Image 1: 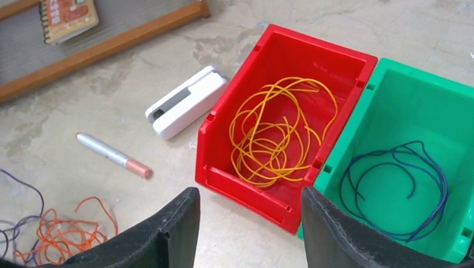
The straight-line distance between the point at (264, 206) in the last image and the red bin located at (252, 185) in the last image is 2.4 cm.
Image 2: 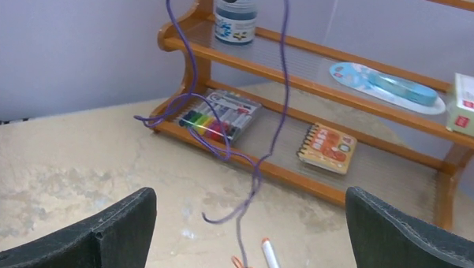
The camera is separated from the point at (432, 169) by 58.0 cm.
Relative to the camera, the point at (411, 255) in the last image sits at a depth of 8.4 cm.
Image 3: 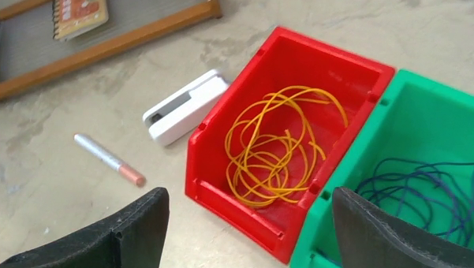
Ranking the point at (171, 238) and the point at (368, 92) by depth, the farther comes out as the point at (171, 238).
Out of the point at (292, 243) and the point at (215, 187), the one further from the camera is the point at (215, 187).
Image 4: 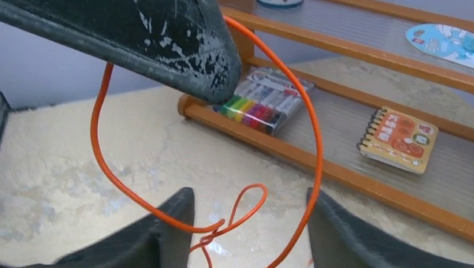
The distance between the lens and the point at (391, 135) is 44.2 cm.
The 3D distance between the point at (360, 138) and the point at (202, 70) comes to 41.5 cm.
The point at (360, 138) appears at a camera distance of 46.2 cm.
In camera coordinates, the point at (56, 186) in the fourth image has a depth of 43.3 cm.
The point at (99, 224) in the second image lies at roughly 10.0 cm from the camera.
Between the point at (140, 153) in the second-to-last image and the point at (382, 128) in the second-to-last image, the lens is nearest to the point at (382, 128) in the second-to-last image.
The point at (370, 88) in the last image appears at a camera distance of 57.5 cm.
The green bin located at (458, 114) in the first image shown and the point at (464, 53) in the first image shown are 12.6 cm apart.
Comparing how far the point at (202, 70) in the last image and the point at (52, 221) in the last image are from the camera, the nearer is the point at (202, 70) in the last image.
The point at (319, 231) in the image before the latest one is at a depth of 24.9 cm.
